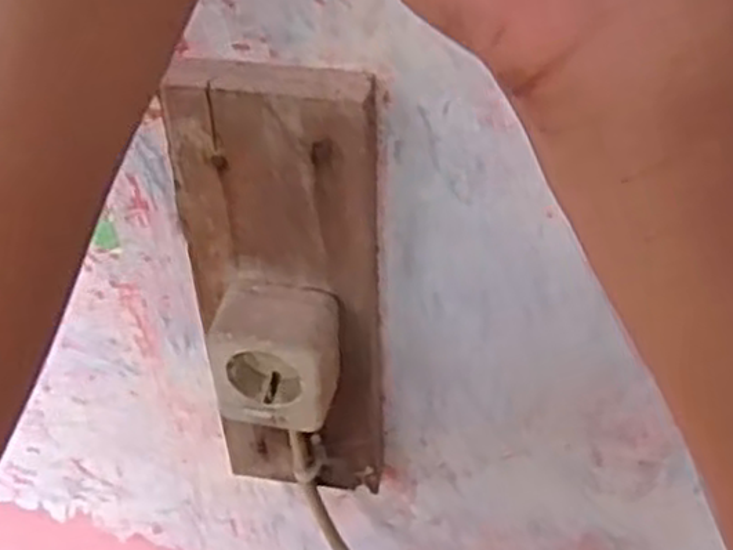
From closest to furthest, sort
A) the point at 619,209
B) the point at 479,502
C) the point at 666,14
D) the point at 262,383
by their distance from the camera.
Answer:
1. the point at 666,14
2. the point at 619,209
3. the point at 262,383
4. the point at 479,502

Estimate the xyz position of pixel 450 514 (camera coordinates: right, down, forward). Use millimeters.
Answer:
(55, 157, 638)

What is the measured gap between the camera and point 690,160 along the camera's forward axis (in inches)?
8.00

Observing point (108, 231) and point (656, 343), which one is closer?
point (656, 343)

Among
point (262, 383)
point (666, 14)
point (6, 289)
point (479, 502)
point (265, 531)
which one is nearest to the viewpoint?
point (666, 14)

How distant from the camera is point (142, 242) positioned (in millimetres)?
521

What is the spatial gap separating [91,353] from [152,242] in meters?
0.110

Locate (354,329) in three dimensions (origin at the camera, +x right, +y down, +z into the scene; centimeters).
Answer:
(-0.6, 2.8, 50.7)

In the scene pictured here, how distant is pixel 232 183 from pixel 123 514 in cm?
36.3

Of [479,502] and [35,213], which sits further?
[479,502]

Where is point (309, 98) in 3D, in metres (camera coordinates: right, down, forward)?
(-0.024, -0.073, 0.406)

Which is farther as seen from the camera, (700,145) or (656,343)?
(656,343)

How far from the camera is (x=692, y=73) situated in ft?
0.625

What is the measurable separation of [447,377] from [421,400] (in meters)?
0.027

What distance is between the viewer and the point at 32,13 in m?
0.212

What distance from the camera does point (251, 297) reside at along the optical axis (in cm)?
48.6

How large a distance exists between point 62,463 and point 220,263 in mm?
287

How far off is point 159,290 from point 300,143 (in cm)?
16.3

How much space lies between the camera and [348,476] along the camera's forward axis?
593 millimetres

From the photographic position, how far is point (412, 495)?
0.628m

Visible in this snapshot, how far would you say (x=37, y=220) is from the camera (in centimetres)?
24.0

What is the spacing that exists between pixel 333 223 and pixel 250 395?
103mm

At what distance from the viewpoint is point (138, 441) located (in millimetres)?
648
